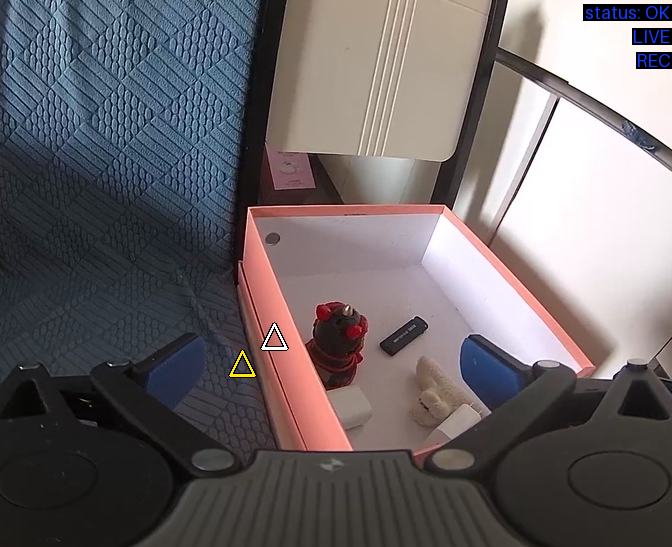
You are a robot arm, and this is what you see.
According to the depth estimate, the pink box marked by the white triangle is 41.6 cm from the camera.
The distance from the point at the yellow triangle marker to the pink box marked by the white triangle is 7.1 cm.
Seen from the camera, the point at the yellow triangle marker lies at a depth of 45.7 cm.
